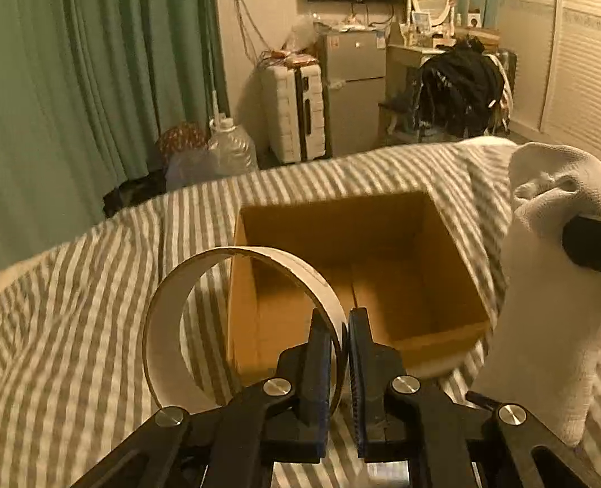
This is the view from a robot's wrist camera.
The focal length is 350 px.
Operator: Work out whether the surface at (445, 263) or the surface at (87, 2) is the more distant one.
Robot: surface at (87, 2)
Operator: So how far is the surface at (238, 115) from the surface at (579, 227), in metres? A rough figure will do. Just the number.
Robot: 2.3
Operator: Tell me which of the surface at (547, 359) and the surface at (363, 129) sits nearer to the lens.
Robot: surface at (547, 359)
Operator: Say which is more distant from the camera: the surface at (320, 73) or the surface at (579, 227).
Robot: surface at (320, 73)
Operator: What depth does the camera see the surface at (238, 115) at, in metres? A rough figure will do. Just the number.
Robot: 2.2
